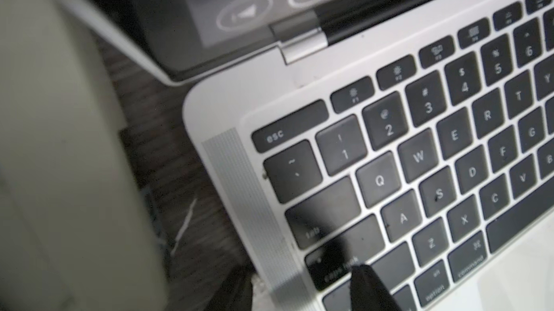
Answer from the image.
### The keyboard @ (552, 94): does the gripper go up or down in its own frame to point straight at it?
Up

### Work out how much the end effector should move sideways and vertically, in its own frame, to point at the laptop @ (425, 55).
0.047 meters to the right; 0.067 meters up

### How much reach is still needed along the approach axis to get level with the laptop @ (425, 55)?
Approx. 0.037 meters

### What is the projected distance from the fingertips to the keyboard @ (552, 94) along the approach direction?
Approx. 0.056 meters

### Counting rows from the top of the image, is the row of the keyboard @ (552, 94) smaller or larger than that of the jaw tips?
Smaller

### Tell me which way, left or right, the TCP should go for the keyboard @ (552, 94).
Right

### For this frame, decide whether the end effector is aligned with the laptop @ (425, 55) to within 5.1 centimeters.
No

